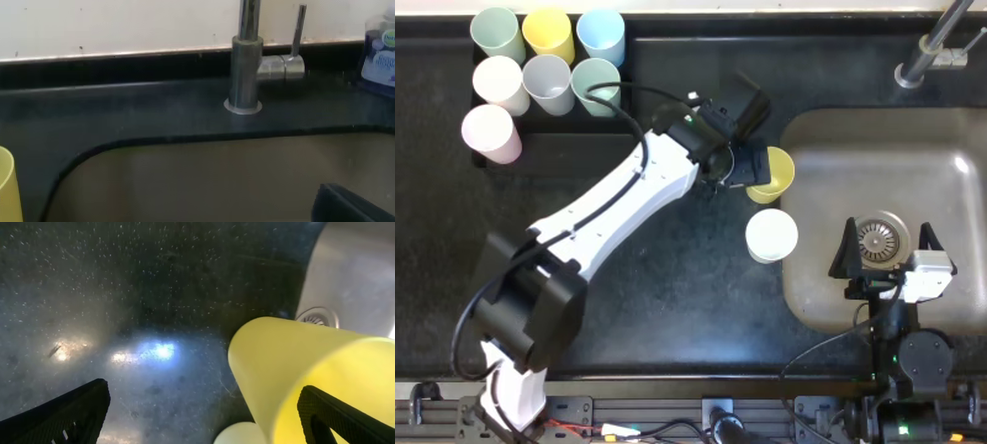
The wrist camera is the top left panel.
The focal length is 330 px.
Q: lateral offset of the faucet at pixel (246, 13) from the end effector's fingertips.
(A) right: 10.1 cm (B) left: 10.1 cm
(A)
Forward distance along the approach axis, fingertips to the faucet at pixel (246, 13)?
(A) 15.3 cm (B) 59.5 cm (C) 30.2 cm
(C)
